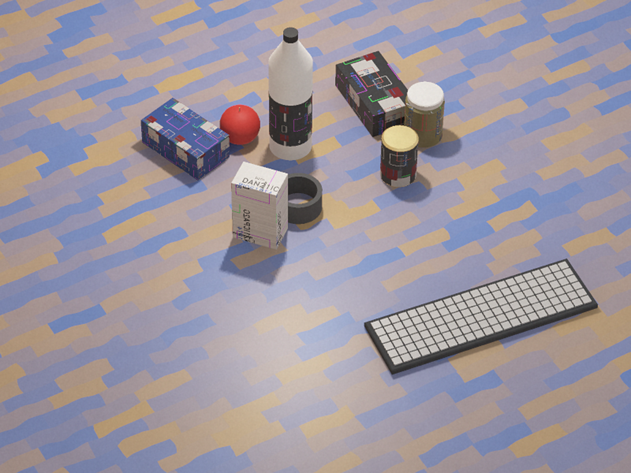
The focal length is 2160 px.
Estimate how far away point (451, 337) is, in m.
4.084
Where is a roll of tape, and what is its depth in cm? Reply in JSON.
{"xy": [307, 188], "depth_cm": 434.5}
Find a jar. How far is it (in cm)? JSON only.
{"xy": [425, 113], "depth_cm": 437.5}
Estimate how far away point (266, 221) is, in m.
4.205
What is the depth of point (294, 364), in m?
4.057
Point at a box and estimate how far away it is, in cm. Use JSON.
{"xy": [185, 139], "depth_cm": 437.1}
